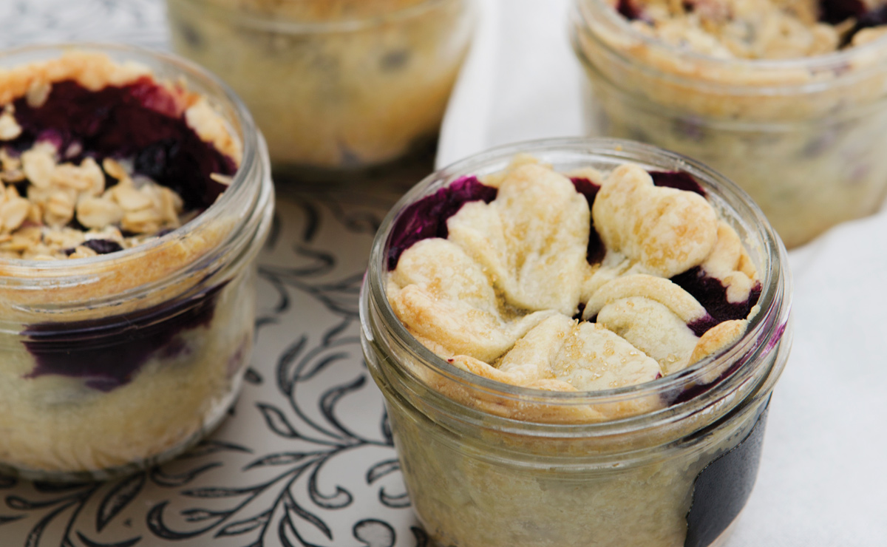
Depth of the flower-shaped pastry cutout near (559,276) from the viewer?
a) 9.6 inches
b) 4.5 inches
a) 9.6 inches
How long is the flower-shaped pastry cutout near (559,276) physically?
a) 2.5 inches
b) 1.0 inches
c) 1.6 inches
a) 2.5 inches
